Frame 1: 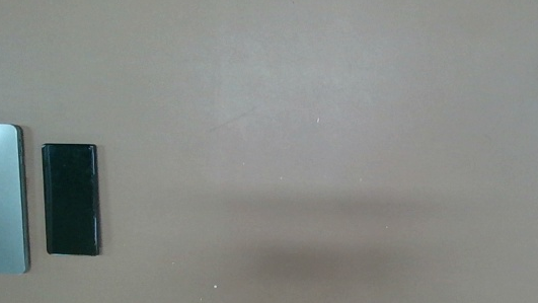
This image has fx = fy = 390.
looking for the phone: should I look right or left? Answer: left
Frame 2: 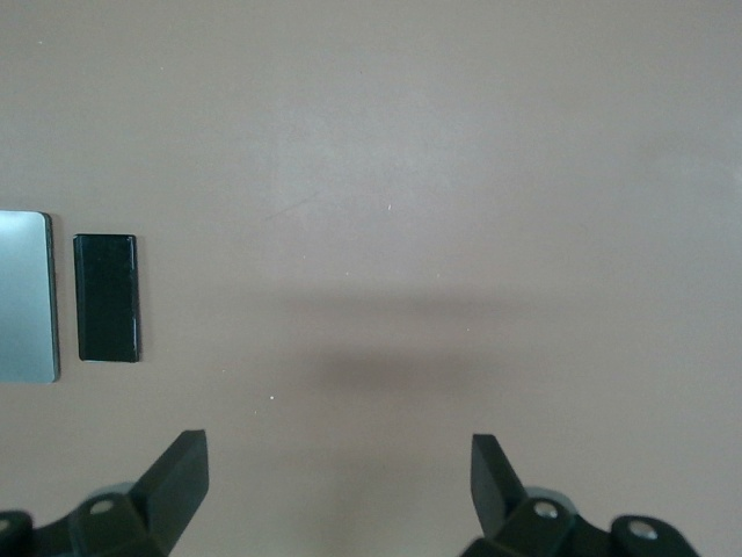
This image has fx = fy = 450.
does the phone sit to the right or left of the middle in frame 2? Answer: left
